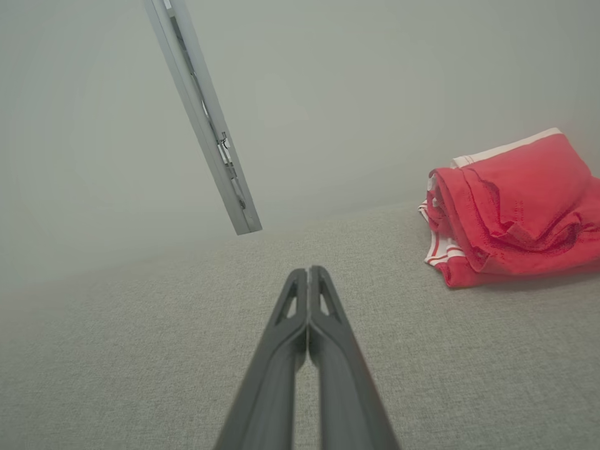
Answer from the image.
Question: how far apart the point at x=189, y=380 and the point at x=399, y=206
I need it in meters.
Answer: about 0.370 m

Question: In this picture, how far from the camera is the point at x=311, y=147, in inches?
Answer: about 28.8 in

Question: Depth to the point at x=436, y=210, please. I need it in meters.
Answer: about 0.361 m

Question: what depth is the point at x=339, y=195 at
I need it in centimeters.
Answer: about 77.3 cm

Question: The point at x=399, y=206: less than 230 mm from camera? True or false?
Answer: false

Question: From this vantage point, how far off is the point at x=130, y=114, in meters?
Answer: about 0.720 m

